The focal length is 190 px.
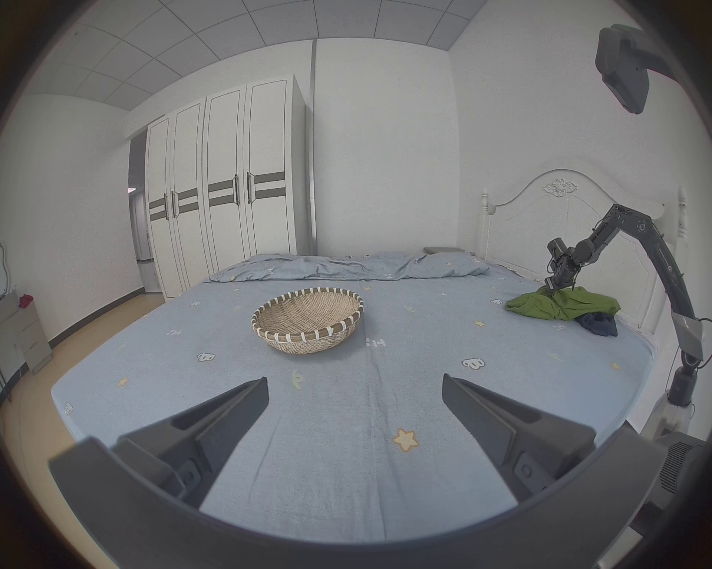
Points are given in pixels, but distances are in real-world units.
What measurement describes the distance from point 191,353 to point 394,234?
1890mm

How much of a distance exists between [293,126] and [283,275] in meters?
1.171

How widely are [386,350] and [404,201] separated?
1.780 meters

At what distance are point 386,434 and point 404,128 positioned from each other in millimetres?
2298

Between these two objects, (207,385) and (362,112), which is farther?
(362,112)

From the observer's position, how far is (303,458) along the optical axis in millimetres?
195

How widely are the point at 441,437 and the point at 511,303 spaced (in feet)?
1.889

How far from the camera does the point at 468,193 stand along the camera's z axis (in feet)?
5.350

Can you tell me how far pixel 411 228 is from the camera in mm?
1923

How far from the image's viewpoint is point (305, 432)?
0.234m

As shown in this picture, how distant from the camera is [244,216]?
51.72 inches

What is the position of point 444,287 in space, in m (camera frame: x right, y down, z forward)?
(0.394, 0.011, 0.814)

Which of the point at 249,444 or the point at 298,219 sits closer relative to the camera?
the point at 249,444

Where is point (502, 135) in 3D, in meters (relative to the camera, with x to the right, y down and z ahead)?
(1.095, -1.123, 0.985)

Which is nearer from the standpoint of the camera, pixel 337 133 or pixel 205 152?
pixel 205 152

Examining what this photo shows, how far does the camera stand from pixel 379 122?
61.62 inches

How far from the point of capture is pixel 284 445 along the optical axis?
0.689 feet

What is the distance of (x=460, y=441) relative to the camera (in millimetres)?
205

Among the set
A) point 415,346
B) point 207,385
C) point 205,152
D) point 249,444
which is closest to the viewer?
point 249,444

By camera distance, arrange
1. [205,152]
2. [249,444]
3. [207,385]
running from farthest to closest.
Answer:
[205,152] → [207,385] → [249,444]

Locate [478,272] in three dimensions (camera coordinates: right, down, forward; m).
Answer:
(0.703, -0.075, 0.992)

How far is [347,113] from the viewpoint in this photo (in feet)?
4.987

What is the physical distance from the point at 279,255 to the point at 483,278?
1284 mm
